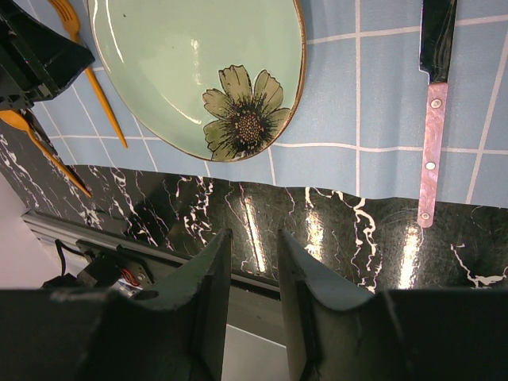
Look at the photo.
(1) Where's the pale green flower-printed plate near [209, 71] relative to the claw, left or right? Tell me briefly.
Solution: From what I can see, left.
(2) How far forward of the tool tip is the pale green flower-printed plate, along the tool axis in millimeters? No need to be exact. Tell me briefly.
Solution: 167 millimeters.
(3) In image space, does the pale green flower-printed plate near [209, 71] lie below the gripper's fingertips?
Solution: No.
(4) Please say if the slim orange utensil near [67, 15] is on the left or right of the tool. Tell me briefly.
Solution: Looks like left.
